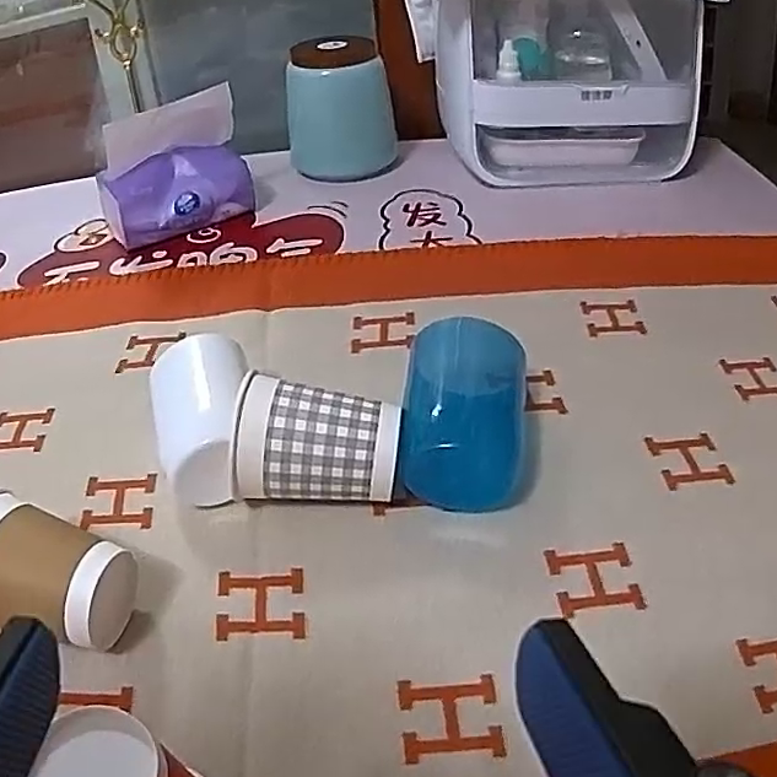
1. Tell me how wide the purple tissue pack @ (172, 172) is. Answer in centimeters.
13.3
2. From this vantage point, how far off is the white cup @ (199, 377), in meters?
0.427
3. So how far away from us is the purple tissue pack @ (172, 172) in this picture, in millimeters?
670
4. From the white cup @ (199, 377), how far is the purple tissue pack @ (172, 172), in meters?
0.327
